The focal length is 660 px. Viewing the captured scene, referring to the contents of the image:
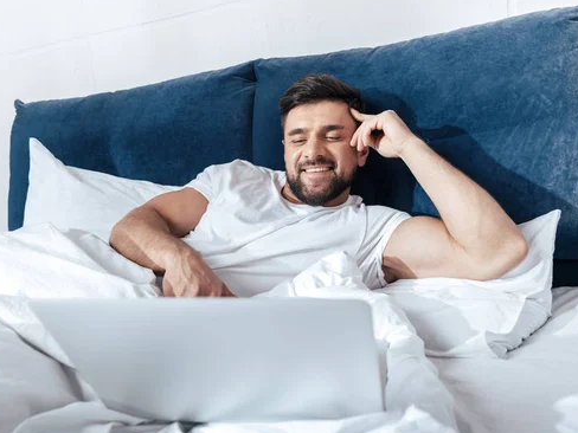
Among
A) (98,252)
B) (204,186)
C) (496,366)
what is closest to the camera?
(496,366)

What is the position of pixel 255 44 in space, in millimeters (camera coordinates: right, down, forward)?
(-112, -569, 2183)

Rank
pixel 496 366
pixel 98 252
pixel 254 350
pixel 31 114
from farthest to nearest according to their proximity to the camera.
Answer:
1. pixel 31 114
2. pixel 98 252
3. pixel 496 366
4. pixel 254 350

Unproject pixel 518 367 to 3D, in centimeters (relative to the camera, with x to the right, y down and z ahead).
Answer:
(40, 26, 116)

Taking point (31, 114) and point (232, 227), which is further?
point (31, 114)

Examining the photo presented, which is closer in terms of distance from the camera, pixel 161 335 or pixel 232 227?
pixel 161 335

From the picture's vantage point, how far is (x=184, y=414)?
2.83 feet

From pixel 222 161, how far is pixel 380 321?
895 mm

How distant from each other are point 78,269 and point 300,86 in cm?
73

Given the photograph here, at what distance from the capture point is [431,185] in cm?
151

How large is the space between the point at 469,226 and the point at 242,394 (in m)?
0.80

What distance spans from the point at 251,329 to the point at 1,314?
0.67 m

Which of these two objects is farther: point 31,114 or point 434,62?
point 31,114

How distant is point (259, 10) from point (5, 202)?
4.31 feet

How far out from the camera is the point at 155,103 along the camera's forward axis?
1.96 meters

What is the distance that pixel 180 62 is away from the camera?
7.56ft

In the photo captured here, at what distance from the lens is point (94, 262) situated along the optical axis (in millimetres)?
1406

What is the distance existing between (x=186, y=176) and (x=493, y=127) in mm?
857

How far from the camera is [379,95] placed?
1718mm

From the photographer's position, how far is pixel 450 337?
1265 millimetres

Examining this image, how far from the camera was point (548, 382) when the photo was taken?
107cm

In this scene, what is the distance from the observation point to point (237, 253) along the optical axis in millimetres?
1630

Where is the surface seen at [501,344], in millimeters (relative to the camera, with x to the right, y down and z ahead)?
(406, 246, 1272)
